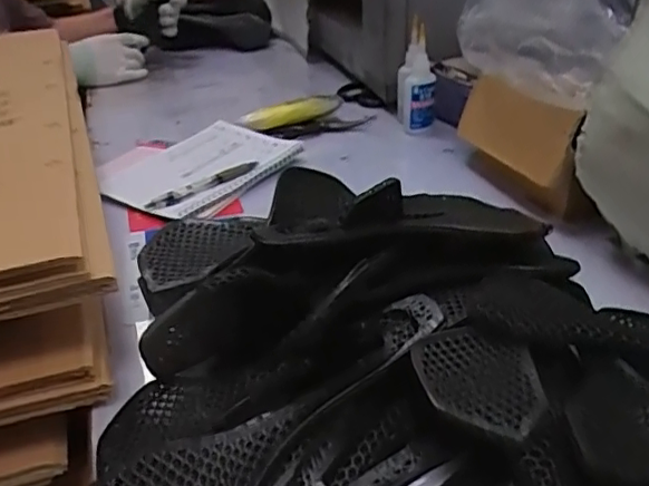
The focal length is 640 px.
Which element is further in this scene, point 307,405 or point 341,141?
point 341,141

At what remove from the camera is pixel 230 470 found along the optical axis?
0.353 m

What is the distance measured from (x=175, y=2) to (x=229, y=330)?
28.44 inches

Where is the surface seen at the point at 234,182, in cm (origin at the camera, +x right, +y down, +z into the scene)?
(-9.9, -6.7, 69.5)

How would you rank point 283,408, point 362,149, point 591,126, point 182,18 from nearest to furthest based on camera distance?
1. point 283,408
2. point 591,126
3. point 362,149
4. point 182,18

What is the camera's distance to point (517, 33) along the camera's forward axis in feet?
1.910

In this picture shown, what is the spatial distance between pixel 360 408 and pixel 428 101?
20.53 inches

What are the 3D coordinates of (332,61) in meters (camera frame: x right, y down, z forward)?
(0.014, -0.308, 1.078)

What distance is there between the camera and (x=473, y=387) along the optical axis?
347mm

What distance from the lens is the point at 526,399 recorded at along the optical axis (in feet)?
1.106

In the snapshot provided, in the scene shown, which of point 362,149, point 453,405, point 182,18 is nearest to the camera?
point 453,405

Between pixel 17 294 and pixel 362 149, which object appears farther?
pixel 362 149

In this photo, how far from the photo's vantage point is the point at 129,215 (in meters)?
0.676

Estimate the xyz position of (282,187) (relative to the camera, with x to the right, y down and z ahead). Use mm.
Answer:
(-33, -43, 494)

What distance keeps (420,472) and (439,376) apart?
51mm

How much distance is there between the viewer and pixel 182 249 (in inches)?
18.83

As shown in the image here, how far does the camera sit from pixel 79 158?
0.591 metres

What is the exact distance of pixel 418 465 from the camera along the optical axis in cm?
34.3

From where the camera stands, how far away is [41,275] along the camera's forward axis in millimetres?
369

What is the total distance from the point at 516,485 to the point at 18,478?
0.329 m

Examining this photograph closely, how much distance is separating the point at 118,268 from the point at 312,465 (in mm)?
306

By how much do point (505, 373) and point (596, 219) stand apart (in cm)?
30.3

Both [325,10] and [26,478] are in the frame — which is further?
[325,10]
